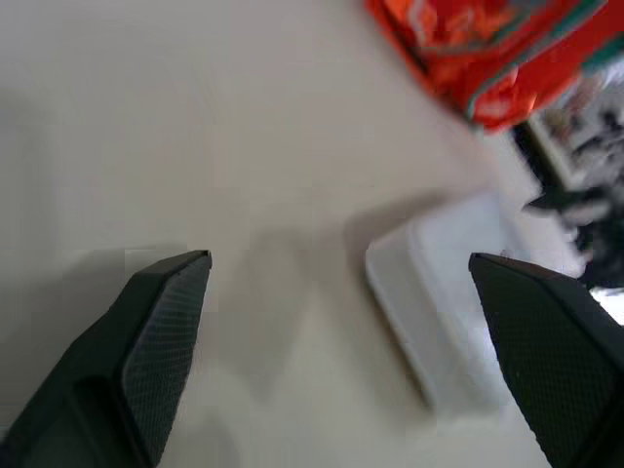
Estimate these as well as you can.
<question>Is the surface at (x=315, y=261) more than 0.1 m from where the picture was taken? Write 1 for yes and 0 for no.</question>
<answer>1</answer>
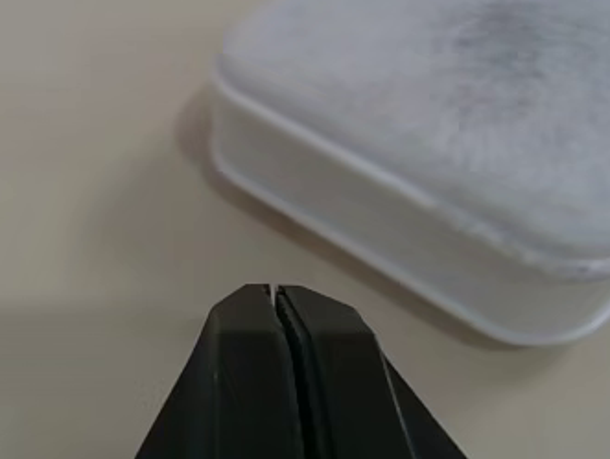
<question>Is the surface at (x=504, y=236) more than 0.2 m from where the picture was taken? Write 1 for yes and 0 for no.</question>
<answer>0</answer>
